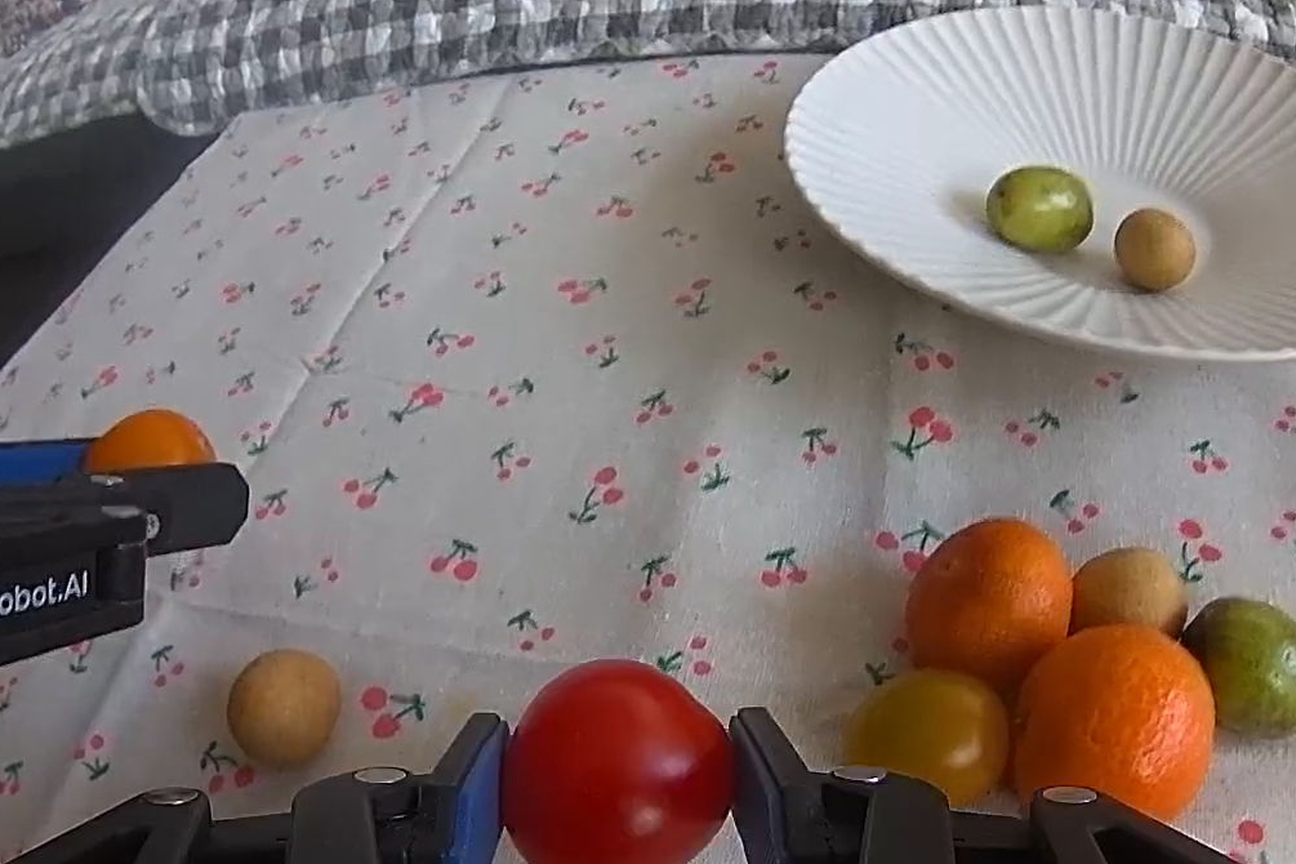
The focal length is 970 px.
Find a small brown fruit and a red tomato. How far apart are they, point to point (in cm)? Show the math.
Small brown fruit: pixel (1154, 248), depth: about 24.1 cm
Red tomato: pixel (620, 774), depth: about 12.1 cm
Difference across the image: about 18.8 cm
Depth difference = 24.1 - 12.1 = 12.0 cm
Straight-line distance = sqrt(difference across the image^2 + depth difference^2) = sqrt(18.8^2 + 12.0^2) = 22.3 cm
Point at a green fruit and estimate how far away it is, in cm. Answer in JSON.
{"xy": [1038, 208], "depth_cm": 25.7}
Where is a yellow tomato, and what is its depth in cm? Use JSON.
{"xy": [931, 734], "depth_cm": 16.8}
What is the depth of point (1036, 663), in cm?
17.1
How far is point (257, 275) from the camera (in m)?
0.369
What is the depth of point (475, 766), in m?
0.112
